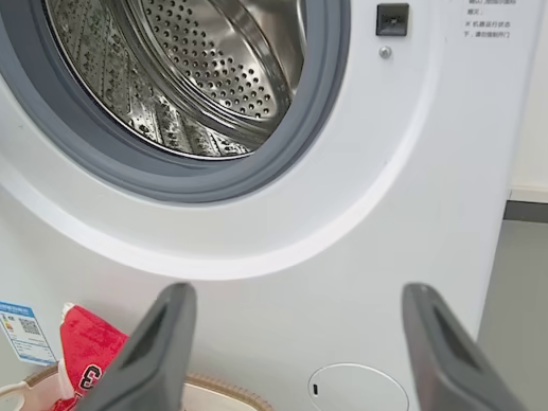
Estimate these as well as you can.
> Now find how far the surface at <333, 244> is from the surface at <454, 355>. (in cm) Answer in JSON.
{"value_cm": 39.0}
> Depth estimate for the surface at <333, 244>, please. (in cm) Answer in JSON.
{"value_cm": 47.5}
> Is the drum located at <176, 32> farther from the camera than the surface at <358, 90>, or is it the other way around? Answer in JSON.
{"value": "drum located at <176, 32>"}
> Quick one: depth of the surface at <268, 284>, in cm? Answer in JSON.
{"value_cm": 52.3}
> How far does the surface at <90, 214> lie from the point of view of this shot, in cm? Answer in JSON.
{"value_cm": 57.6}
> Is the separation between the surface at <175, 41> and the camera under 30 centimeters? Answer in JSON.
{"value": false}
